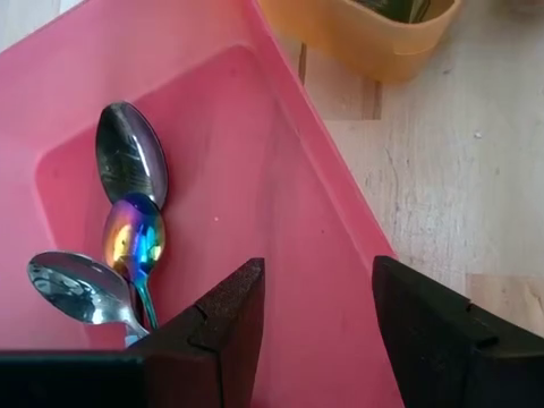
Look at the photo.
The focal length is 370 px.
distance camera pixel column 541, row 22 approx. 187 millimetres
Say the depth of the pink bin at column 248, row 170. approx. 212 millimetres
What depth does the camera see pixel column 206, row 189 at? approx. 216 millimetres
